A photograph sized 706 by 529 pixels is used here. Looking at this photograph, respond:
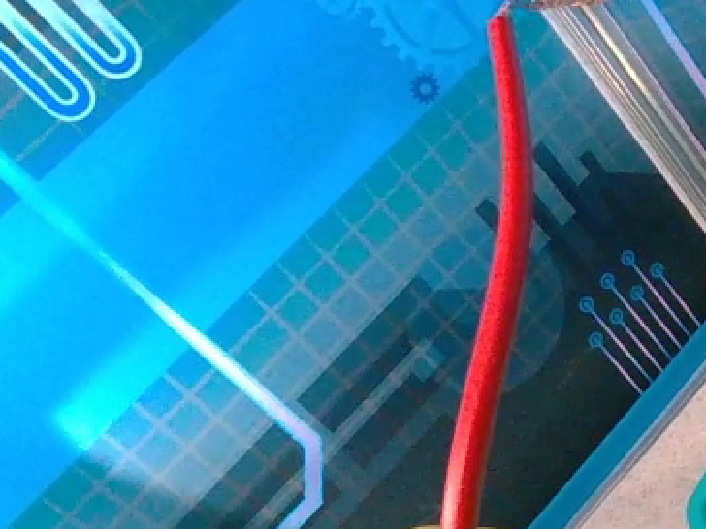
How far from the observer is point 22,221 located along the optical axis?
681mm

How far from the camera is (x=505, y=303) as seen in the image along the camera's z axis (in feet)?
0.24

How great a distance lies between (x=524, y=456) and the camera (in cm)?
81.6

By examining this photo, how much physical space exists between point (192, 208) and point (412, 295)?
22.6 centimetres

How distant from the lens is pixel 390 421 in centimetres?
77.5

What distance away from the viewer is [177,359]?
721 millimetres

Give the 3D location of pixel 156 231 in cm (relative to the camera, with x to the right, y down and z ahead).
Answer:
(-17.3, -2.9, 70.7)

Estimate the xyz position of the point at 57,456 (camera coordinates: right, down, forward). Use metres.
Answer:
(-0.260, 0.171, 0.704)

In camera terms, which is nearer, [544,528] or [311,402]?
[311,402]

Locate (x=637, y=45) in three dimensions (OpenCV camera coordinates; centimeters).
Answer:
(29.5, -22.9, 76.5)

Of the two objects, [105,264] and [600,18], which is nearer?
[105,264]

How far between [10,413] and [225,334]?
192 millimetres

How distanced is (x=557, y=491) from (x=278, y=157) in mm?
476

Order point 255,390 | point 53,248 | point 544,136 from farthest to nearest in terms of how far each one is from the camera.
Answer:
point 544,136 > point 255,390 > point 53,248

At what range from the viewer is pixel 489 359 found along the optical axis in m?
0.07

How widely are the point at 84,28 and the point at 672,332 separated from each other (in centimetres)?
68.3

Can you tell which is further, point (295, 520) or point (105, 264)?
point (295, 520)

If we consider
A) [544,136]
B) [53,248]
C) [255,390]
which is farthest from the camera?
[544,136]

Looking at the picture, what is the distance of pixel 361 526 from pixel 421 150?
1.273 ft

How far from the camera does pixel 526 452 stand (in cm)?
81.6

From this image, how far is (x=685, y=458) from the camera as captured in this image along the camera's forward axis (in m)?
0.71

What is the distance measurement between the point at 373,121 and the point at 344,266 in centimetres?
14.4

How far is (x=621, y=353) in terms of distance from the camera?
32.88 inches
